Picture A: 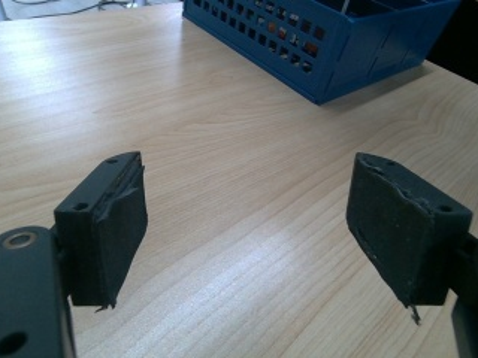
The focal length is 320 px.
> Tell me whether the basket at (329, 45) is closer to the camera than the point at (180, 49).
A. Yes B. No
A. Yes
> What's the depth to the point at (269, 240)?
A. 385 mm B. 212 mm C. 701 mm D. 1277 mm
B. 212 mm
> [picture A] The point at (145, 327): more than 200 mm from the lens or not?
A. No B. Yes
A. No
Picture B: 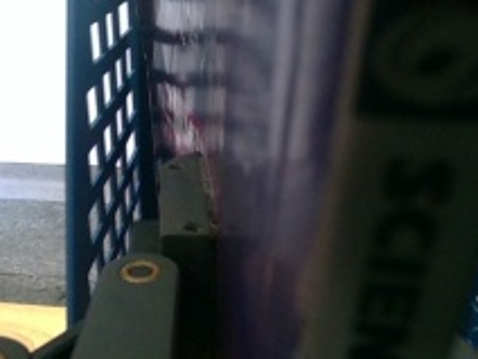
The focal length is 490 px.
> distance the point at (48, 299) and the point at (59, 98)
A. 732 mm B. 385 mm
A. 732 mm
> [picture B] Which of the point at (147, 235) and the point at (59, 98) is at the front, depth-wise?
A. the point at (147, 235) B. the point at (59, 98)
A. the point at (147, 235)
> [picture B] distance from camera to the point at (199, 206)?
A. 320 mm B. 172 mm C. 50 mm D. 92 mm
D. 92 mm
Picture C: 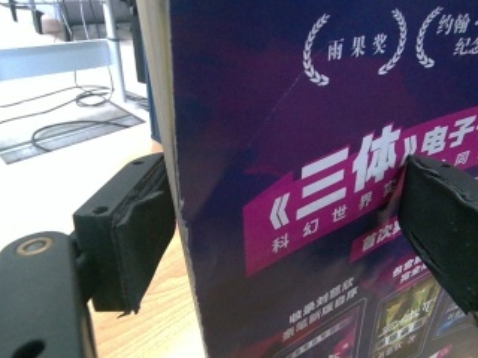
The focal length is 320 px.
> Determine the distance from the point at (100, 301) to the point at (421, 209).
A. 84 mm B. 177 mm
A. 84 mm
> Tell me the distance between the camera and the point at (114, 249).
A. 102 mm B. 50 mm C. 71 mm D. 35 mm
C. 71 mm
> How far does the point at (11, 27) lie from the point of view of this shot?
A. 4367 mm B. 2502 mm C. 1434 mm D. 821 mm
B. 2502 mm
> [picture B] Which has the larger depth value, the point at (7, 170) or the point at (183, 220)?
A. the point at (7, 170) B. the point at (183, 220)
A. the point at (7, 170)
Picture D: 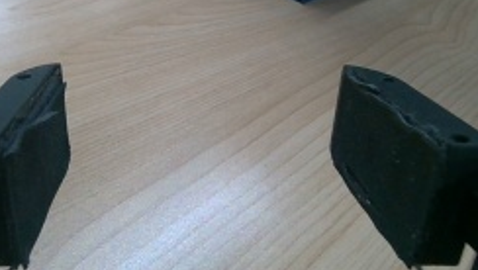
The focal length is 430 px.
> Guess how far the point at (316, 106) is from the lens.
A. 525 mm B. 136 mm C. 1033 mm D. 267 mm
D. 267 mm
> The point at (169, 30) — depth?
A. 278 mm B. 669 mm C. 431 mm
A. 278 mm
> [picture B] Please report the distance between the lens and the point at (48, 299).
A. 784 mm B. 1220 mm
B. 1220 mm
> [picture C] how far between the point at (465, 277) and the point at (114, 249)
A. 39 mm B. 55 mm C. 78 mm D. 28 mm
C. 78 mm
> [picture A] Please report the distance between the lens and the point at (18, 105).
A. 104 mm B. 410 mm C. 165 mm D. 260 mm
D. 260 mm
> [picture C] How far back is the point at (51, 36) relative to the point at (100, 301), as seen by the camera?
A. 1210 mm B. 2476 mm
B. 2476 mm
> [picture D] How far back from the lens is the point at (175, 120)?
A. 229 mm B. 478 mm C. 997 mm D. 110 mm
A. 229 mm
